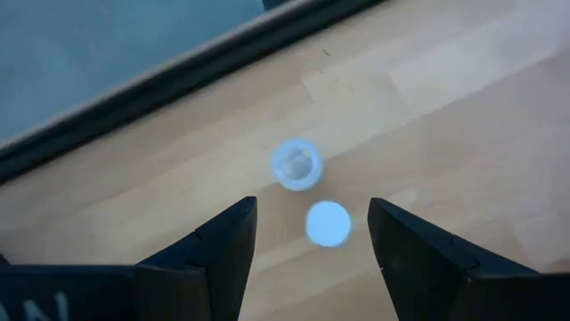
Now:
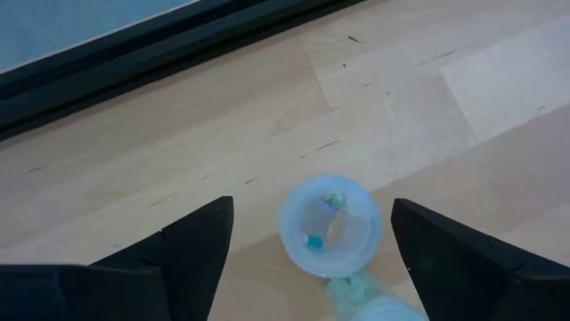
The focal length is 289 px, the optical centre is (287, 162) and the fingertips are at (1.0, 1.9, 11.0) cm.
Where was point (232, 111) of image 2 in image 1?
[247, 106]
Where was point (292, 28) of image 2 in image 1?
[284, 49]
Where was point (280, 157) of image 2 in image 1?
[279, 134]
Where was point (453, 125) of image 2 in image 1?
[396, 107]
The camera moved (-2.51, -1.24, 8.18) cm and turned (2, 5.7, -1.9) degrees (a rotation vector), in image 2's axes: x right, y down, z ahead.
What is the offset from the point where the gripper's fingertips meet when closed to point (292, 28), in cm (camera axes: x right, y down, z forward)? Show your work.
Match in image 1: (284, 49)
Lens distortion: small
Corrected for the turn = (284, 49) rotated by (-2, -5.7, 1.9) degrees = (259, 59)
Disparity in x = 259 - 292 = -33 px
Pixels from centre = 259 - 287 = -28 px
Depth = (focal length × move right - pixels from centre × move ahead) / disparity = (289 × (-2.51) - (-28) × 8.18) / (-33) = (-725.39 - (-229.04)) / (-33) = -496.35 / (-33) = 15.0 cm
Right of the camera = (x - centre x) × depth / focal length = (292 - 287) × 15.0 / 289 = 0.3 cm
Down from the camera = (y - centre y) × depth / focal length = (28 - 162) × 15.0 / 289 = -7.0 cm
Offset = (right, down, depth) - fingertips = (0.3, -7.0, 15.0) - (1.0, 1.9, 11.0) = (-0.7, -8.9, 4.0) cm
Would the fingertips close on that exact spot? no
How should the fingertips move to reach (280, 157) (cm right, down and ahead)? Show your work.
Match in image 1: (279, 134)
Lens distortion: small
Corrected for the turn = (279, 134) rotated by (-2, -5.7, 1.9) degrees = (251, 143)
Disparity in x = 251 - 280 = -29 px
Pixels from centre = 251 - 287 = -36 px
Depth = (focal length × move right - pixels from centre × move ahead) / disparity = (289 × (-2.51) - (-36) × 8.18) / (-29) = (-725.39 - (-294.48)) / (-29) = -430.91 / (-29) = 14.9 cm
Right of the camera = (x - centre x) × depth / focal length = (280 - 287) × 14.9 / 289 = -0.4 cm
Down from the camera = (y - centre y) × depth / focal length = (157 - 162) × 14.9 / 289 = -0.3 cm
Offset = (right, down, depth) - fingertips = (-0.4, -0.3, 14.9) - (1.0, 1.9, 11.0) = (-1.4, -2.2, 3.9) cm
Would the fingertips close on that exact spot? no
